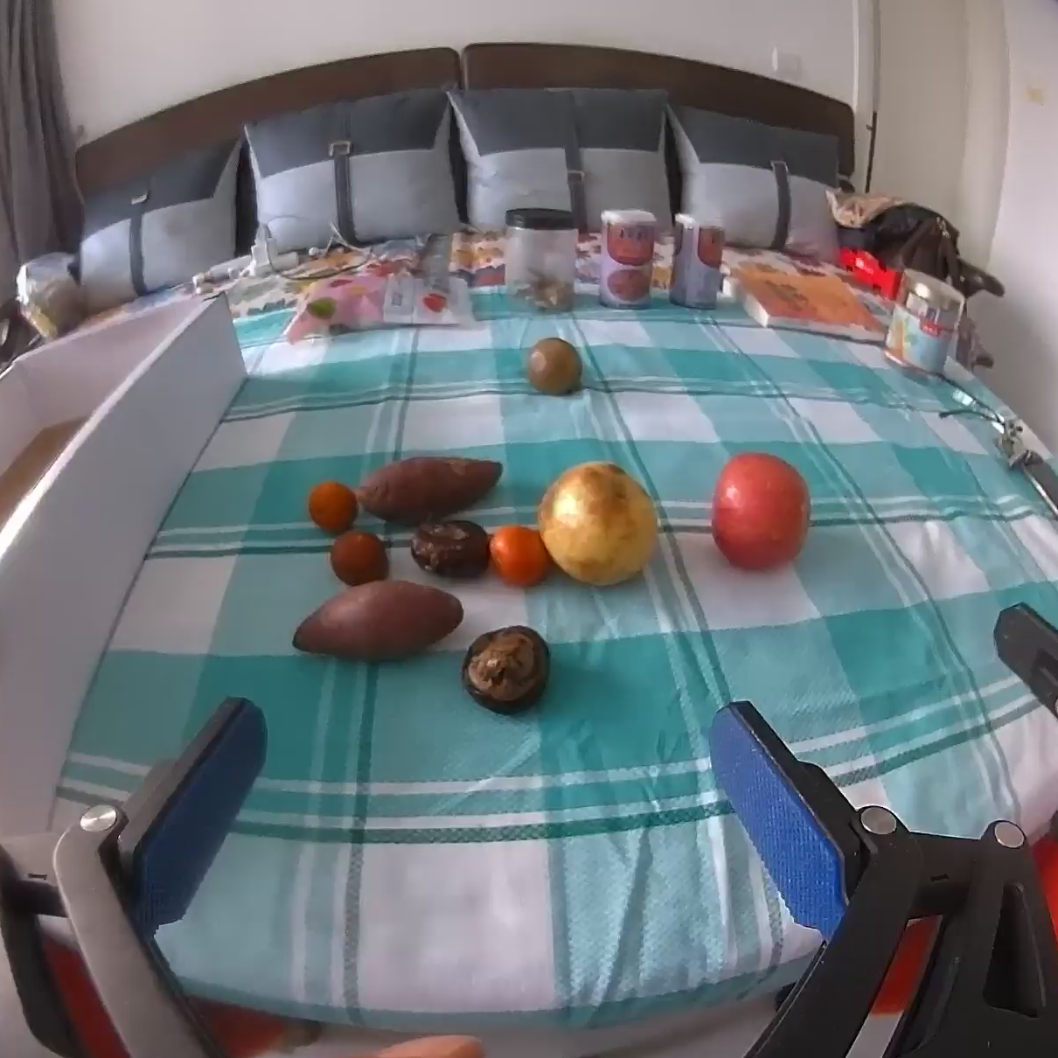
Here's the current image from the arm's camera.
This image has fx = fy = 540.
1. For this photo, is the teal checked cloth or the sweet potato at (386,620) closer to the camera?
The teal checked cloth.
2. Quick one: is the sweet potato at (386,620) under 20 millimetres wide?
No.
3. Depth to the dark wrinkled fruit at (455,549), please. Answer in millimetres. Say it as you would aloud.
Two hundred ninety-two millimetres.
